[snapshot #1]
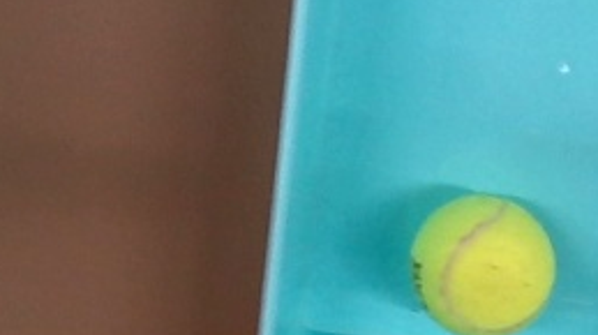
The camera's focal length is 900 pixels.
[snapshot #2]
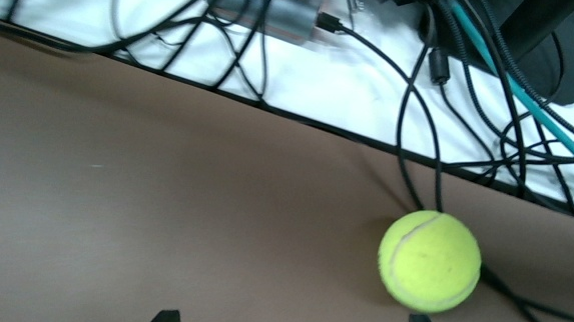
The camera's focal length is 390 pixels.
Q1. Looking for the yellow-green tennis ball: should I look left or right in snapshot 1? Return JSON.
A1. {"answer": "right"}

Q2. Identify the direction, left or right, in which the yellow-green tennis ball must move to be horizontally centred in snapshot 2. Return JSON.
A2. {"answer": "left"}

